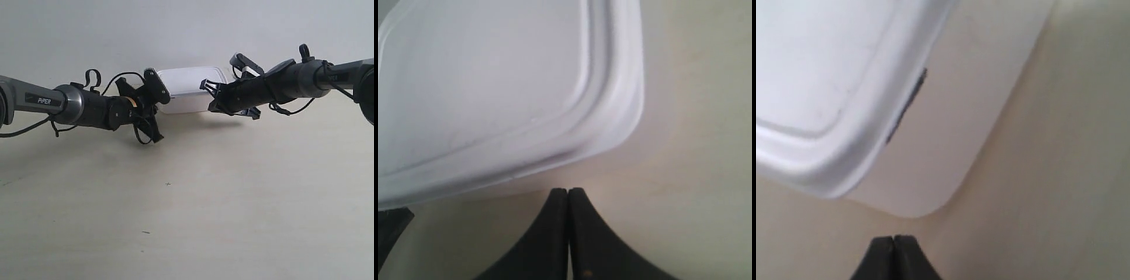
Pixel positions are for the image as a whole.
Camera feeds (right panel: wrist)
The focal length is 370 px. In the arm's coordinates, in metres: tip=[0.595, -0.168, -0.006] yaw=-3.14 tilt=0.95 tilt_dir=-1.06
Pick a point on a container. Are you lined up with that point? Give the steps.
Container: pixel (815, 83)
Going straight down, the gripper lands at: (937, 276)
Gap right in the picture ≈ -0.012 m
Gap up in the picture ≈ 0.057 m
Picture right, in the arm's axes = (cos(yaw), sin(yaw)) = (cos(-3.14), sin(-3.14)) = (-1.000, -0.002)
Picture up, in the arm's axes = (-sin(yaw), cos(yaw)) = (0.002, -1.000)
Move = gap right * picture right + gap up * picture up = -0.012 * (-1.000, -0.002) + 0.057 * (0.002, -1.000) = (0.012, -0.057) m
Goal = tip + move = (0.595, -0.168) + (0.012, -0.057) = (0.607, -0.225) m
Length of the move = sqrt(0.012^2 + (-0.057)^2) = 0.058 m
Lined up (within 0.02 m)? 0.058 >= 0.02, so no
